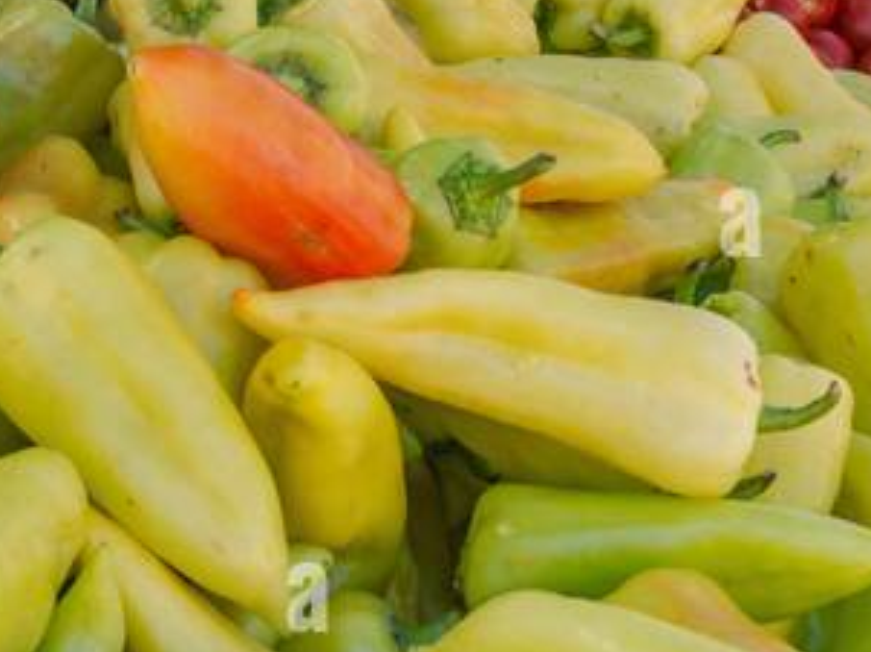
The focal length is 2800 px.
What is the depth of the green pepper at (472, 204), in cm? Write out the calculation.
Opposite edges: (395, 165), (550, 165)
Actual span: about 10.9 cm
Span in pixels = 550 - 395 = 155 px
Distance from the camera = focal length * actual span / span in pixels = 2800 * 10.9 / 155 = 196.9 cm
